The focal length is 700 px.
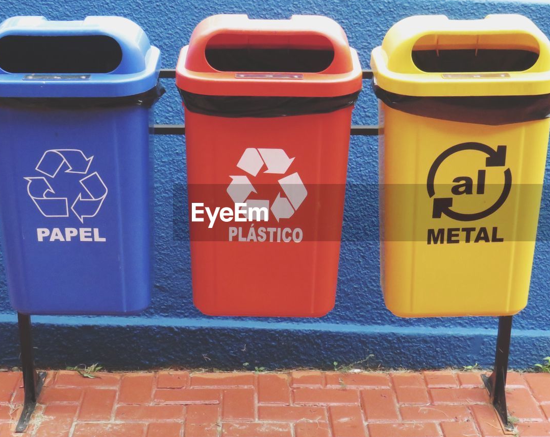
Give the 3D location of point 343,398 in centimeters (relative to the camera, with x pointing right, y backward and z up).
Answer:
(31, -310, -80)

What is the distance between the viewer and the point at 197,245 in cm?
260

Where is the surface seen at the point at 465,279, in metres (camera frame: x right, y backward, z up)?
(0.71, -2.60, -0.23)

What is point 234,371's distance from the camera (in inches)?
129

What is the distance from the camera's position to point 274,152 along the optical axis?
2.40m

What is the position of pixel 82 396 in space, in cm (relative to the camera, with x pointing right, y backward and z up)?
(-85, -307, -78)

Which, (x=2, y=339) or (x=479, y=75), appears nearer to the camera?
(x=479, y=75)

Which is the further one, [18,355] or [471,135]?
[18,355]

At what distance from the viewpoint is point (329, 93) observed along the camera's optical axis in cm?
228

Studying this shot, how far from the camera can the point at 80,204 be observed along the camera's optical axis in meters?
2.45

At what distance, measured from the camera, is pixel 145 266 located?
8.64 ft

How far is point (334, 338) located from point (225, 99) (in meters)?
1.42

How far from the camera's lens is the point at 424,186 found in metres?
2.46

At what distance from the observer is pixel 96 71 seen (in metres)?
2.73

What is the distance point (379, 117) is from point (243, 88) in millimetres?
590

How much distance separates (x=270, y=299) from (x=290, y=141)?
63 cm

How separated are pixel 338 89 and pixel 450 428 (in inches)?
60.8

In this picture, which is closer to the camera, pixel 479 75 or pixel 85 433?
pixel 479 75

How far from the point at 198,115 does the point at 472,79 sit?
913 mm

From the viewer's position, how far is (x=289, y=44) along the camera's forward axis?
2573 mm

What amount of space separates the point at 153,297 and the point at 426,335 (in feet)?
4.21
